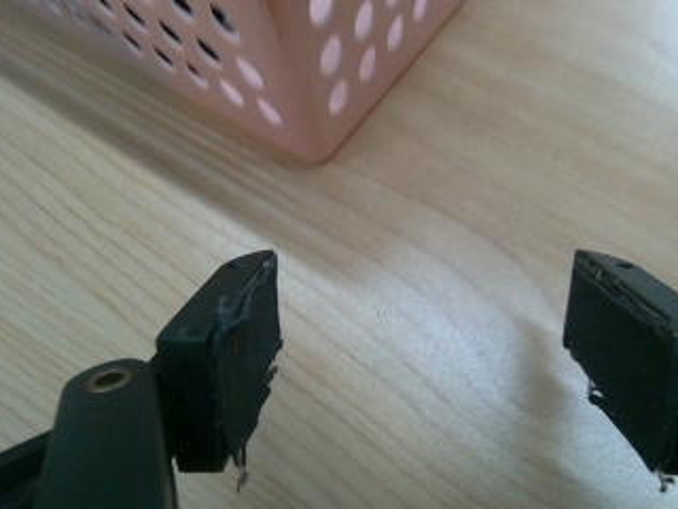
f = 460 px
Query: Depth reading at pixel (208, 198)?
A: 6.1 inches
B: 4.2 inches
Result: A
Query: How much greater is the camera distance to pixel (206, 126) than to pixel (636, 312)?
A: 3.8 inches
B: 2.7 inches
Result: A
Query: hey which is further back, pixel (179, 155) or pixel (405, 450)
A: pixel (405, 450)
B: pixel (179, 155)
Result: B
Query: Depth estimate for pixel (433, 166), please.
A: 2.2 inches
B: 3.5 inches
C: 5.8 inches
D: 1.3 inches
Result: C
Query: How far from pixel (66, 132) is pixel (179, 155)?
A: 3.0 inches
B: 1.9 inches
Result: B
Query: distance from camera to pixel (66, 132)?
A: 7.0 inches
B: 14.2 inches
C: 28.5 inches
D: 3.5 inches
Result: A
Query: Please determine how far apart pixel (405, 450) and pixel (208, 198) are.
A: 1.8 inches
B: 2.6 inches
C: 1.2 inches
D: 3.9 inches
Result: D
